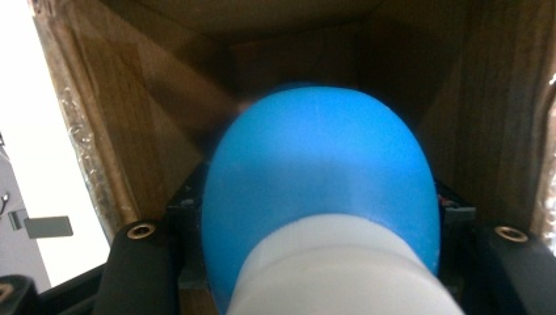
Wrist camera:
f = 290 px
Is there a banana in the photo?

No, there isn't.

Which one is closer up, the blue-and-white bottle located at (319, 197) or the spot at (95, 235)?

blue-and-white bottle located at (319, 197)

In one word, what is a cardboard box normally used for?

Storage

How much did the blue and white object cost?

The photo can't tell us what it cost.

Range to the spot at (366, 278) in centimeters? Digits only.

4.5

